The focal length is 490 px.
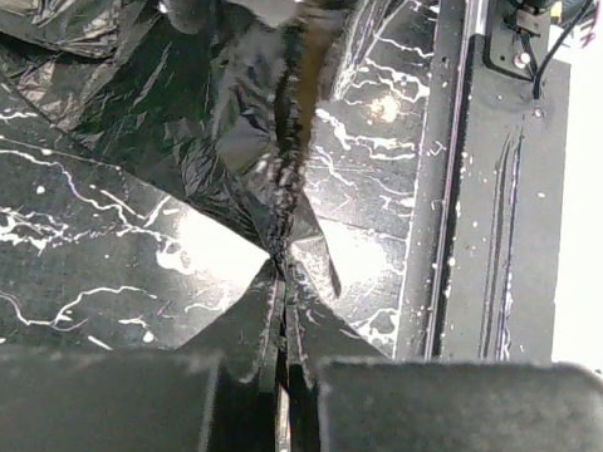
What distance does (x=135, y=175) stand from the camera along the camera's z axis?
35.0 centimetres

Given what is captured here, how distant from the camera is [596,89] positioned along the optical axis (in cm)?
51.7

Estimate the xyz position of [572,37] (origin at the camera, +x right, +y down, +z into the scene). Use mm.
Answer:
(287, -200, 514)

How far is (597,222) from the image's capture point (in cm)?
49.7

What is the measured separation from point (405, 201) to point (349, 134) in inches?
2.97

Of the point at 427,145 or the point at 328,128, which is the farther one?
the point at 427,145

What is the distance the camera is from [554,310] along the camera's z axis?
18.35 inches

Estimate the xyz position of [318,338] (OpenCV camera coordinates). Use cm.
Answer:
(0.3, 2.1, 9.1)

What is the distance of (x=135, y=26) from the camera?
36.1cm

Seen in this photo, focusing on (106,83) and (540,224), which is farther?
(540,224)

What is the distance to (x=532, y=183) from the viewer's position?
0.472 meters

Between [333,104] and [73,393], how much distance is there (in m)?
0.392

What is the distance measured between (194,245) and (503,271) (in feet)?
0.918

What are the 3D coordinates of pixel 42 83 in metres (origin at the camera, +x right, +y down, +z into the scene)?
(-0.183, -0.100, 0.335)

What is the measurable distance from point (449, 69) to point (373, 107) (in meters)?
0.106

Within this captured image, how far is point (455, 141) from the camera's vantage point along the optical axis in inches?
18.15

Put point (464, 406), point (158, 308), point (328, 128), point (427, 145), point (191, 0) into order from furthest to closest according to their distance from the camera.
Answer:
point (427, 145) > point (328, 128) > point (158, 308) > point (191, 0) > point (464, 406)

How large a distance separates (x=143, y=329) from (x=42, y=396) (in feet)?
1.063

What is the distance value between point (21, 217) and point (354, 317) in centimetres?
25.7

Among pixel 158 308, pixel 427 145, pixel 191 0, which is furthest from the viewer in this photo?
pixel 427 145

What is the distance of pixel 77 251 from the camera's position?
335mm

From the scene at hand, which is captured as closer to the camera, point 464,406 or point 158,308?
point 464,406

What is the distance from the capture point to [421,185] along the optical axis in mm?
441
